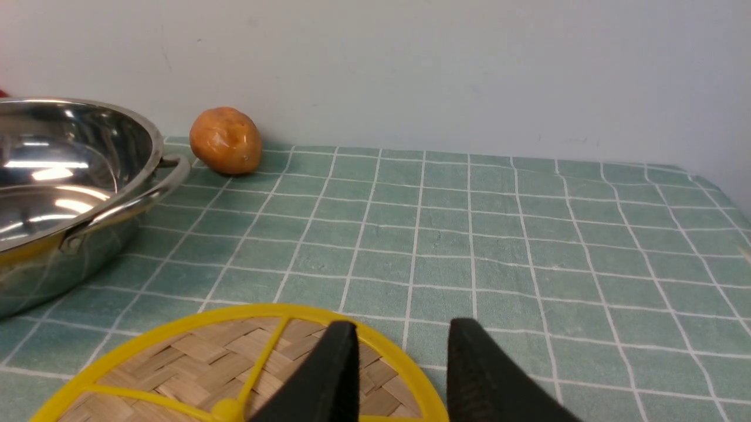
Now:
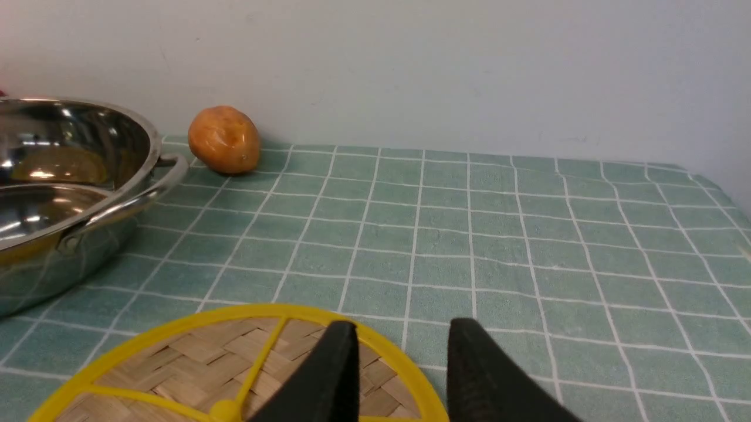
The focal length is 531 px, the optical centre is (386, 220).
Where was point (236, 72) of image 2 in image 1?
[238, 73]
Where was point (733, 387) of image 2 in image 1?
[732, 387]
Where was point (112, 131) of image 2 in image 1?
[115, 132]
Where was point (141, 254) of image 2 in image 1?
[143, 254]
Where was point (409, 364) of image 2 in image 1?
[410, 363]
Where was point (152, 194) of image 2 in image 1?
[154, 195]
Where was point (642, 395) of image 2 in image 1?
[641, 395]
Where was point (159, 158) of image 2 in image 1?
[161, 159]
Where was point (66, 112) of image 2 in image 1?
[68, 113]
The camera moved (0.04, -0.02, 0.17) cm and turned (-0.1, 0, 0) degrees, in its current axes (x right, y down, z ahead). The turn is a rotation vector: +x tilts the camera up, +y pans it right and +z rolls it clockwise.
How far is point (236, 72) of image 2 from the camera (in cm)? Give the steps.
Same point in image 1: (238, 73)
Lens distortion: small
With the camera's turn undone = (238, 73) rotated by (0.1, 0, 0) degrees = (238, 72)
Shift in x = 238 - 236 = 2 px, too small to triangulate
Estimated depth ≈ 52.1 cm
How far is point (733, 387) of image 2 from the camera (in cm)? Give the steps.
Same point in image 1: (732, 387)
Lens distortion: small
With the camera's turn undone = (732, 387) rotated by (0.1, 0, 0) degrees = (732, 386)
Shift in x = 732 - 733 = -1 px, too small to triangulate
Estimated depth ≈ 29.9 cm
